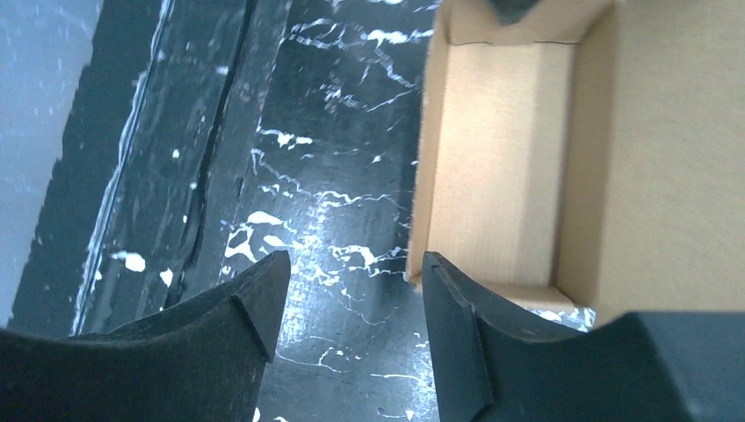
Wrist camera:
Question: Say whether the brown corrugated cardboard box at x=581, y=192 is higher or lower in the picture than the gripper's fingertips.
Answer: higher

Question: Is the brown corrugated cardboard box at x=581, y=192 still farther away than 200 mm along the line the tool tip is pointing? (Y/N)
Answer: N

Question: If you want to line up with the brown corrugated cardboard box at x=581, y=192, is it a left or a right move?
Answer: right

